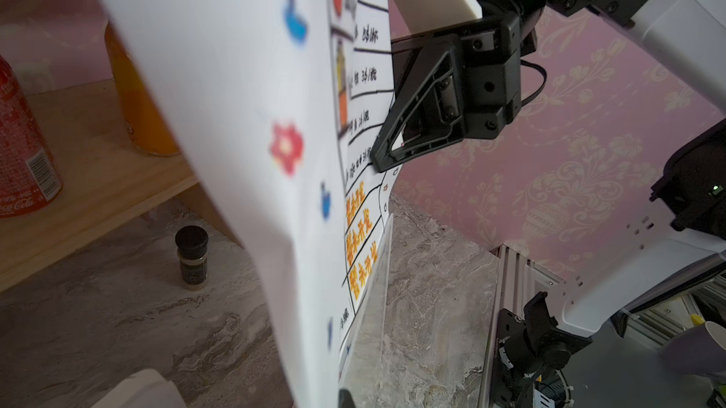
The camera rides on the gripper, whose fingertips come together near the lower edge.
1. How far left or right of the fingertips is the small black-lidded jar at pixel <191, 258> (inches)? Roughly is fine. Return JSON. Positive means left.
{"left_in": 8}
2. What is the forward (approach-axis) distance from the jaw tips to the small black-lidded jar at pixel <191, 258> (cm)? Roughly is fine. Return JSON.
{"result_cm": 29}
